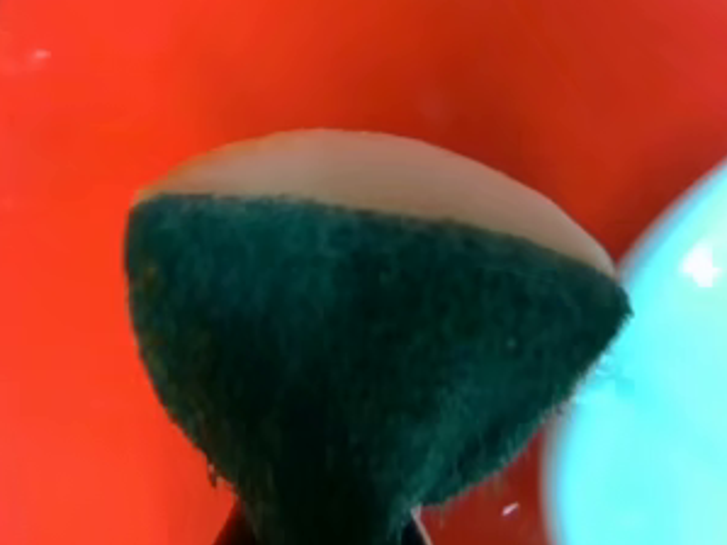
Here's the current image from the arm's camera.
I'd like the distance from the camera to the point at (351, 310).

70 millimeters

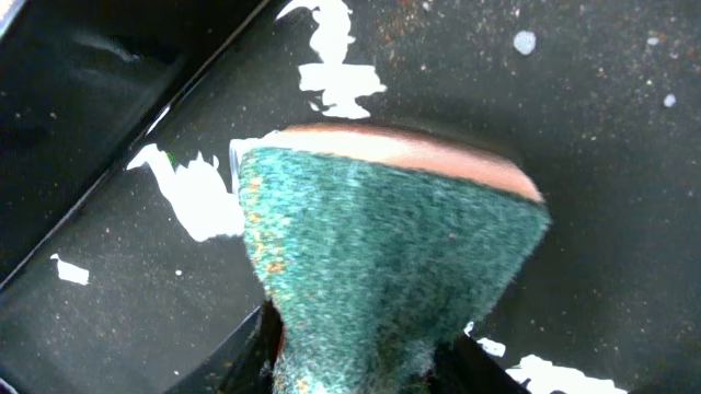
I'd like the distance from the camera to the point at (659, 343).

89 millimeters

